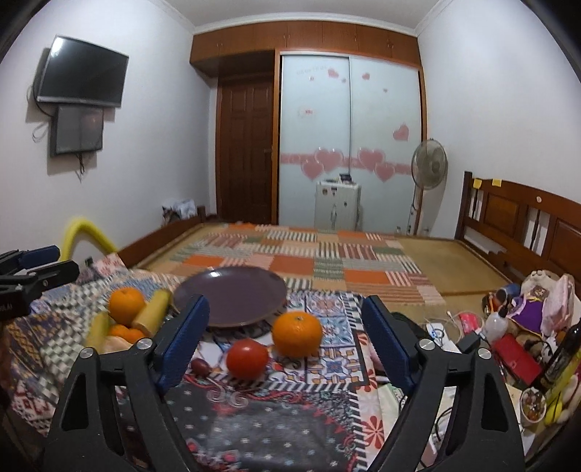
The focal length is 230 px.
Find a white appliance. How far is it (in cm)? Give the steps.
Position in the image: (337, 200)
Edges: (315, 204), (359, 207)
Apparent size = √((359 - 315)² + (207 - 204)²) = 44 px
Real size ≈ 37.3 cm
Depth = focal length × real size / apparent size = 230 × 37.3 / 44 = 195.0 cm
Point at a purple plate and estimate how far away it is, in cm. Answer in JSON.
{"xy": [243, 295], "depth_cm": 38.2}
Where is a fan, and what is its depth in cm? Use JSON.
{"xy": [428, 161], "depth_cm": 144.7}
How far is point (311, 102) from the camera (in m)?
1.931
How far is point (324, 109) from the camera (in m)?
1.936
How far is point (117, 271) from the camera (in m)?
0.688
